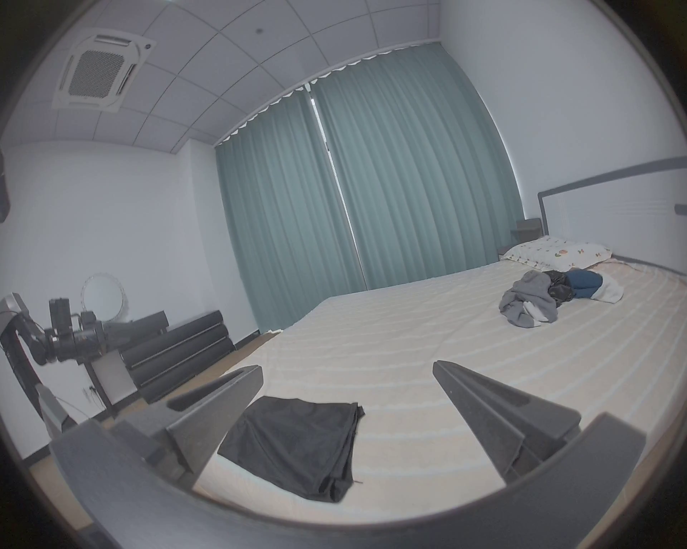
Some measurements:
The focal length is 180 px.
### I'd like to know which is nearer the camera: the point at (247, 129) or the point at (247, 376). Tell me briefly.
That would be the point at (247, 376).

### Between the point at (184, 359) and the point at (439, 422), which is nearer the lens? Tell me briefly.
The point at (439, 422), it seems.

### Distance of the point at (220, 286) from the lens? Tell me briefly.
7 feet or so.

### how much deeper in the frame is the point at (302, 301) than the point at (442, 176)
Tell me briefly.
About 2 feet further away.

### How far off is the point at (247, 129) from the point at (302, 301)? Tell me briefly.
That's roughly 8 feet.

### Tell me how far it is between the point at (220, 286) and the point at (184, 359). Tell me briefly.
I'd say 3 feet.

